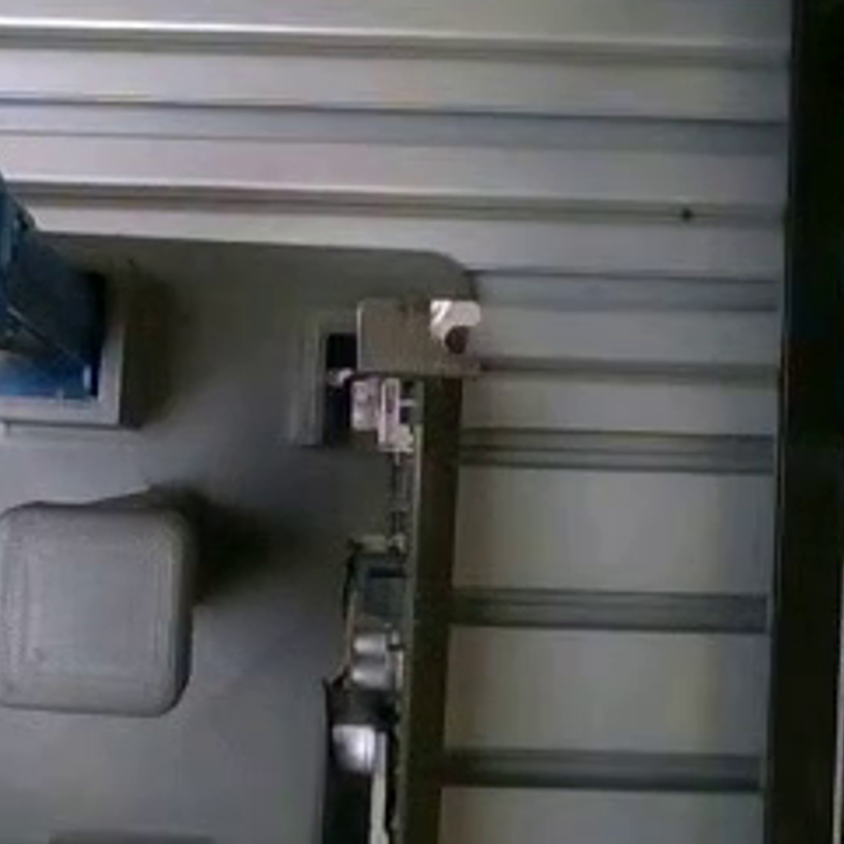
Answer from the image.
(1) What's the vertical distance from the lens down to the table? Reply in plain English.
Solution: The camera is 13.6 inches above the table.
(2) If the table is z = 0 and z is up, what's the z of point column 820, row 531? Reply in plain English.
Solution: Measured up from the table, point column 820, row 531 is at 0.7 inches.
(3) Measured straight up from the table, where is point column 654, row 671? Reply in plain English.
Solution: Point column 654, row 671 is 0.0 inches above the table.
